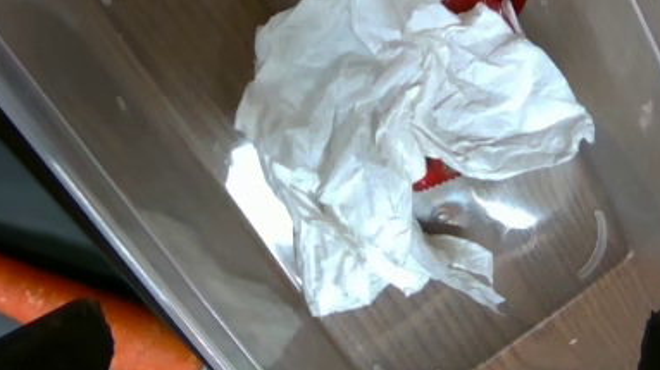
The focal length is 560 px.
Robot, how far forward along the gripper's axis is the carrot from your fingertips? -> 105 millimeters.
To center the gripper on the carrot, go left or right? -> Left.
